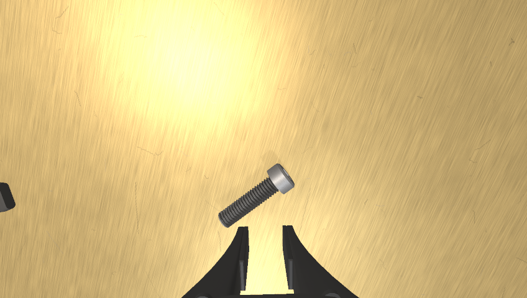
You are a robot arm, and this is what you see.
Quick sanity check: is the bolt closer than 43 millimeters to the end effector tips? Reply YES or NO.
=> NO
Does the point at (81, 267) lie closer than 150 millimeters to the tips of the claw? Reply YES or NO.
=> NO
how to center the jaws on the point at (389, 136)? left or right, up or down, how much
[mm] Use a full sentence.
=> In the wrist camera view, aligning the jaws with the point at (389, 136) takes a move of 111 millimeters to the right and 46 millimeters up.
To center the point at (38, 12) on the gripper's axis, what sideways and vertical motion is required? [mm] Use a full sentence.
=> In the plane perpendicular to the gripper's axis, the tool must move to align with the point at (38, 12) by 184 millimeters to the left and 148 millimeters up.
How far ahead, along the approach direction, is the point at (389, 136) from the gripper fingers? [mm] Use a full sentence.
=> The fingertips would draw level with the point at (389, 136) after a forward move of 82 millimeters.
